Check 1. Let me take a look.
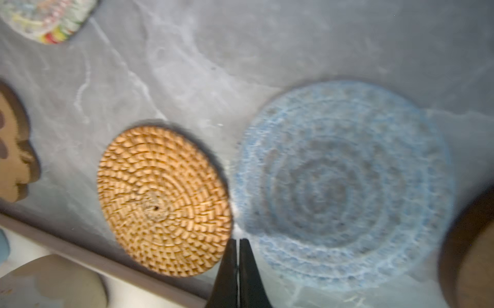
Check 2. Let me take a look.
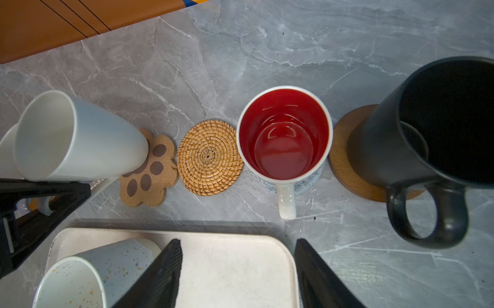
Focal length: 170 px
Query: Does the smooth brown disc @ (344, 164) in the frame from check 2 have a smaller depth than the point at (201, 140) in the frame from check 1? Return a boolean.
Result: false
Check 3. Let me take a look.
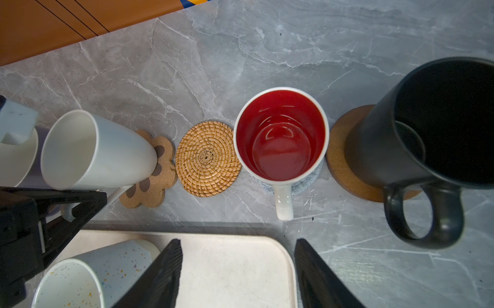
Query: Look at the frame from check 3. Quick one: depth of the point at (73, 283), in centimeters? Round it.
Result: around 19 cm
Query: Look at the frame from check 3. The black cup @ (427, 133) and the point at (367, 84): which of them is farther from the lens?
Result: the point at (367, 84)
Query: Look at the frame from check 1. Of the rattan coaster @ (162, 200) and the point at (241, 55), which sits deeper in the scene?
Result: the rattan coaster @ (162, 200)
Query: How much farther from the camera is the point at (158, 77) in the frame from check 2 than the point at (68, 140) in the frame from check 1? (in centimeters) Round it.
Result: 19 cm
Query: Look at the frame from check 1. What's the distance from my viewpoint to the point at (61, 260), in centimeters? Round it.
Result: around 15 cm
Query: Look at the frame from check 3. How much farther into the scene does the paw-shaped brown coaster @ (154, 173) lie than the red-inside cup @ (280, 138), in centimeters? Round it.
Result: around 4 cm
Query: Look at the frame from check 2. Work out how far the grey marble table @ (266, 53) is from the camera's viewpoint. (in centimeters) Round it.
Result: around 28 cm
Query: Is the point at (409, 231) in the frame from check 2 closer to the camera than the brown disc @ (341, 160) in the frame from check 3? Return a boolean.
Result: true
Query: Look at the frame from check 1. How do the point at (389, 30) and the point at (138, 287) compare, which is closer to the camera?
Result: the point at (389, 30)
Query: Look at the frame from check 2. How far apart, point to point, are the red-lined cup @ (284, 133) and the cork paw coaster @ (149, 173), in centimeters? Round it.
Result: around 21 cm
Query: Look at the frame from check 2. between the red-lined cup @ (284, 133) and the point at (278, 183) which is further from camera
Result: the red-lined cup @ (284, 133)
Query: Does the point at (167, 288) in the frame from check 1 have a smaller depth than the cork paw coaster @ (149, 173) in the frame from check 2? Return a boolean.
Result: true
